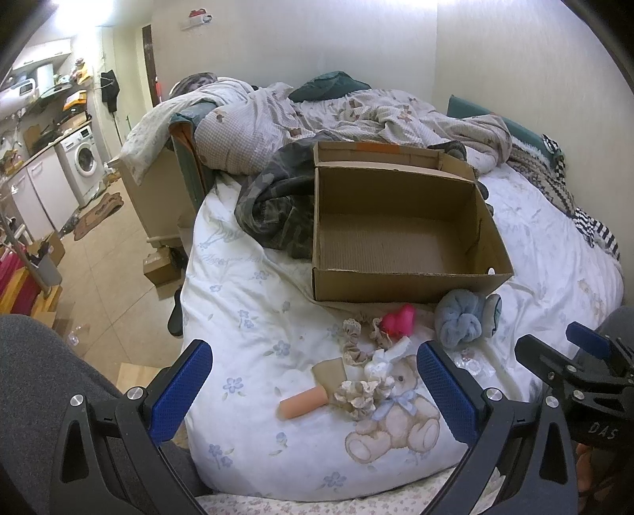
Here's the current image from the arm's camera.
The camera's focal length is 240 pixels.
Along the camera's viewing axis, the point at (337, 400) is 24.2 centimetres out.
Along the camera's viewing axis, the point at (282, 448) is 20.7 centimetres out.
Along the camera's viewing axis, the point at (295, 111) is 86.9 centimetres out.
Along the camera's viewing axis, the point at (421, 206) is 41.1 centimetres out.
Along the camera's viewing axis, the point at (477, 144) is 75.1 centimetres out.
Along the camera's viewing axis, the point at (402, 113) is 60.2 centimetres out.
